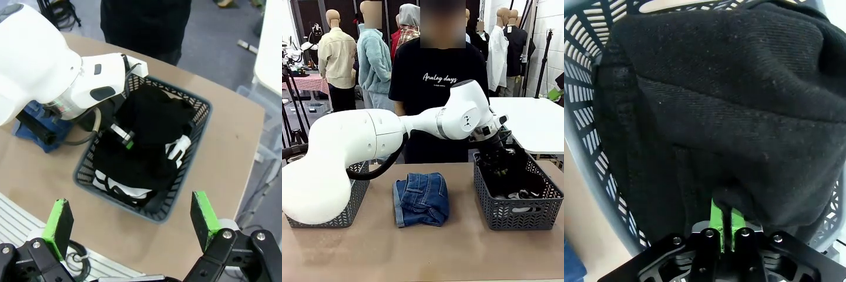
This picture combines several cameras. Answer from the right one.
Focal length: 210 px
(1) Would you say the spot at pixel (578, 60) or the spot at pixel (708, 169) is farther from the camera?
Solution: spot at pixel (578, 60)
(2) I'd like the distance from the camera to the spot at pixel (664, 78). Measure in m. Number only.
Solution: 0.096
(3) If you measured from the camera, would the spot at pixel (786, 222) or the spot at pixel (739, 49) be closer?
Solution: spot at pixel (739, 49)
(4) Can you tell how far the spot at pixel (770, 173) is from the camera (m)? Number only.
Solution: 0.100
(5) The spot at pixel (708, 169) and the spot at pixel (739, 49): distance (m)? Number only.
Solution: 0.073
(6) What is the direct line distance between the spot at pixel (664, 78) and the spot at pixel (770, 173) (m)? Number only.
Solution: 0.068
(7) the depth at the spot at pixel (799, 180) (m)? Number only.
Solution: 0.096
